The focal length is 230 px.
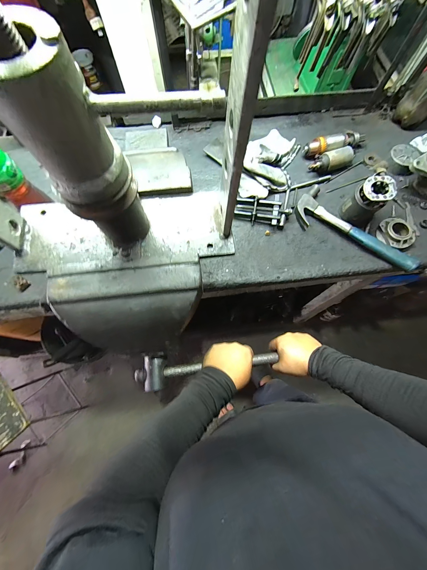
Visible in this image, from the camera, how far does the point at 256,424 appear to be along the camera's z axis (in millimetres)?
290

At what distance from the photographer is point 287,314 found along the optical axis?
1.20 m

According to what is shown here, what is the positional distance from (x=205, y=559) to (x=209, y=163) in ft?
2.59

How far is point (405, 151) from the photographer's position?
0.66 meters

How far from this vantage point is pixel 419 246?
1.953ft

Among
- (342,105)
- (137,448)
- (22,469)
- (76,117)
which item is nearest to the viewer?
(76,117)

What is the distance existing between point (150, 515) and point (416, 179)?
3.027 feet

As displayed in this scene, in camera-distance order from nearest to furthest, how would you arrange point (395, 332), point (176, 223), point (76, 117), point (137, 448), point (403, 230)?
point (76, 117) → point (137, 448) → point (176, 223) → point (403, 230) → point (395, 332)

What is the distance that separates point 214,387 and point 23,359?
1419mm

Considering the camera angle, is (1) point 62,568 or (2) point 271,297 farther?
(2) point 271,297

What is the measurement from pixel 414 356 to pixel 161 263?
1770 millimetres

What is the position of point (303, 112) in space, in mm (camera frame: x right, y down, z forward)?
(306, -588, 773)

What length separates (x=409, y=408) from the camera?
11.27 inches

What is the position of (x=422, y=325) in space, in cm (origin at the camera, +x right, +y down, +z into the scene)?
(120.6, 23.3, 130.2)

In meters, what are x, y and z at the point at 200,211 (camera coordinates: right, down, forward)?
(-0.020, -0.111, 0.342)

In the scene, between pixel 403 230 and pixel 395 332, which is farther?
pixel 395 332

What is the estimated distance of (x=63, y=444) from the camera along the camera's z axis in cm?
117.5

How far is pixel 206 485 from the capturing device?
0.20m

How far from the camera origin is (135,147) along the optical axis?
526 mm

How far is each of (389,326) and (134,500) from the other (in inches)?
65.09

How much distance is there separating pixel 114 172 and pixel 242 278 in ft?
1.35

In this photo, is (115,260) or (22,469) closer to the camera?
(115,260)

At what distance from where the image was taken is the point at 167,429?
0.29m
